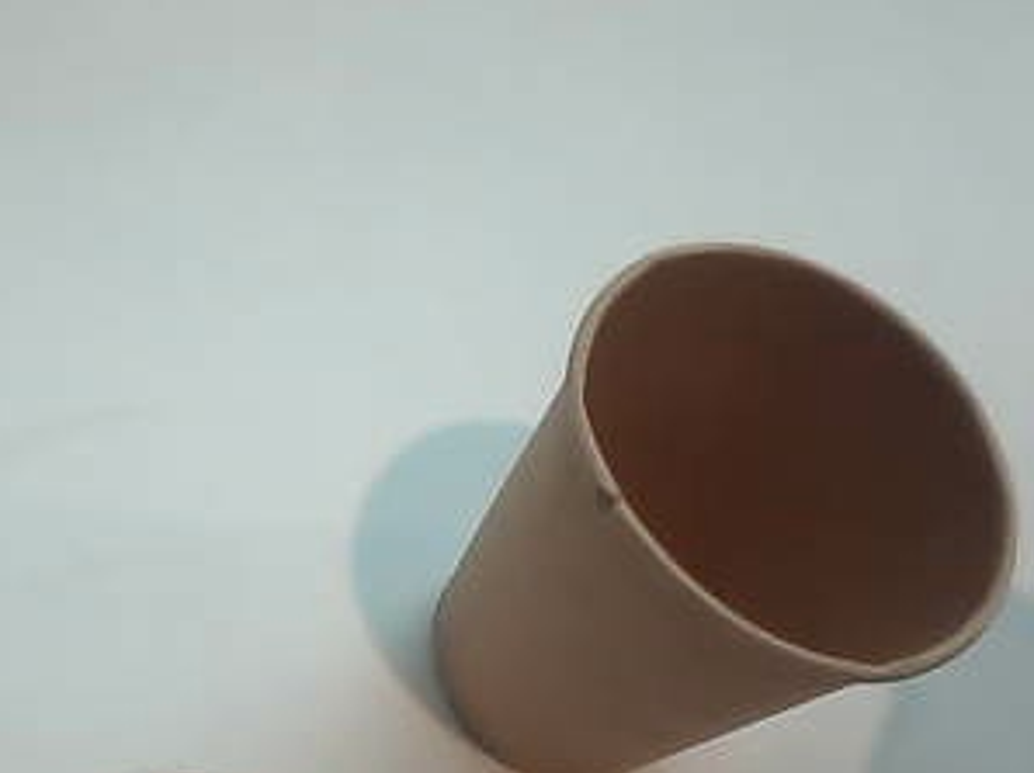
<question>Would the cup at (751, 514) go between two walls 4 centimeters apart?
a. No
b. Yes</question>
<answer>a</answer>
